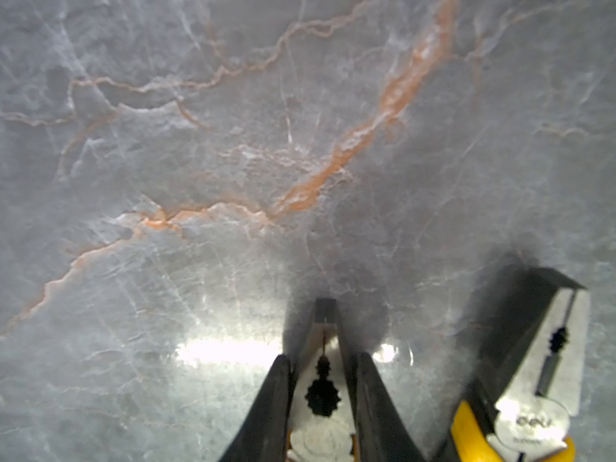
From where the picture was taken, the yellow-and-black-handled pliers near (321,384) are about 83 mm away.
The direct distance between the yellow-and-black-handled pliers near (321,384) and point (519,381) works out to 58 mm.
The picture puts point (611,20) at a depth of 60 mm.
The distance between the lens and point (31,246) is 100 mm.
